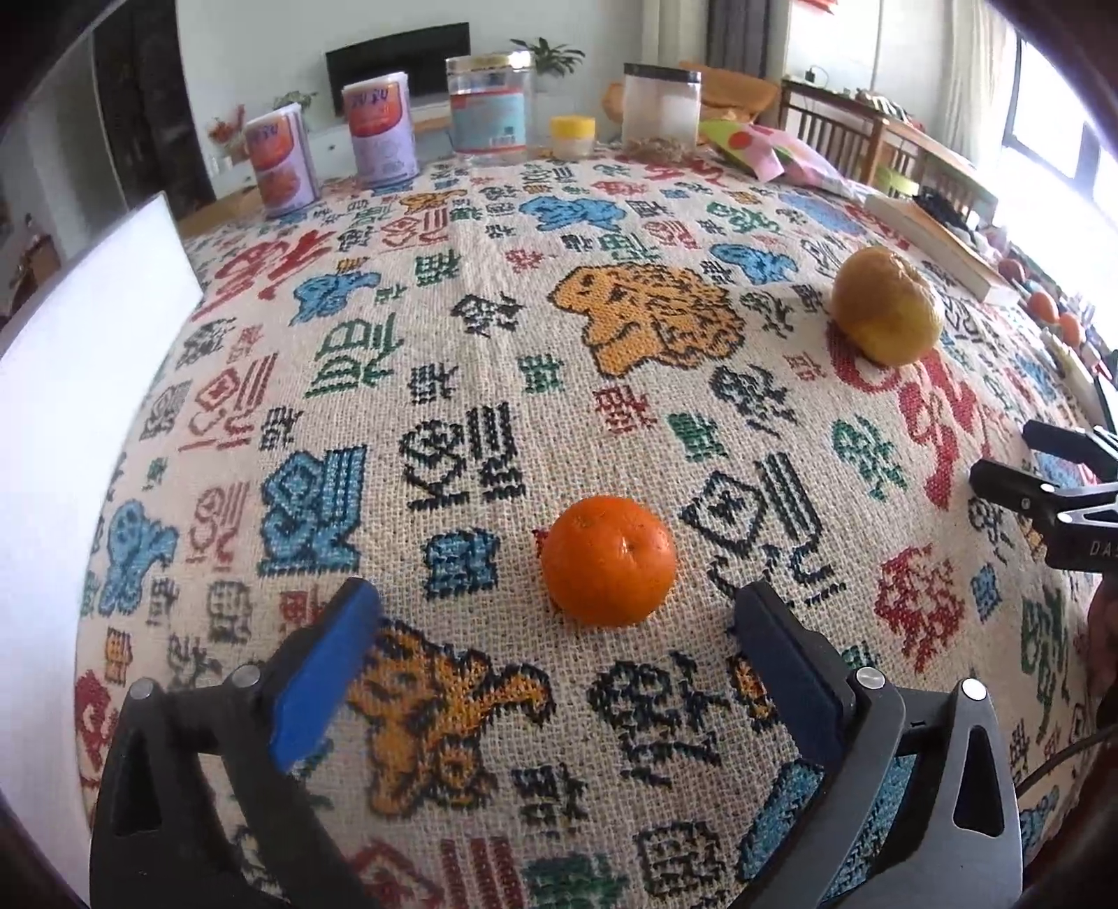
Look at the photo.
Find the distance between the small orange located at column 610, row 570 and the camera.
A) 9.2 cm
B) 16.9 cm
A) 9.2 cm

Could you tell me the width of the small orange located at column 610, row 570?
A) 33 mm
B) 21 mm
A) 33 mm

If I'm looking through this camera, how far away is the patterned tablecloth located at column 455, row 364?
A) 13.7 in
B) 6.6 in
B) 6.6 in

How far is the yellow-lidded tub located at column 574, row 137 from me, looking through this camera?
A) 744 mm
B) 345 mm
B) 345 mm

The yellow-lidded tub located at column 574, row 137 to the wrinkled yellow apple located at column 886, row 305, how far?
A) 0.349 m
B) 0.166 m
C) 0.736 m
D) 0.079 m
A) 0.349 m

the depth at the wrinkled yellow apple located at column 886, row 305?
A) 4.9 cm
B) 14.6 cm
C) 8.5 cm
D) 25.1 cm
B) 14.6 cm

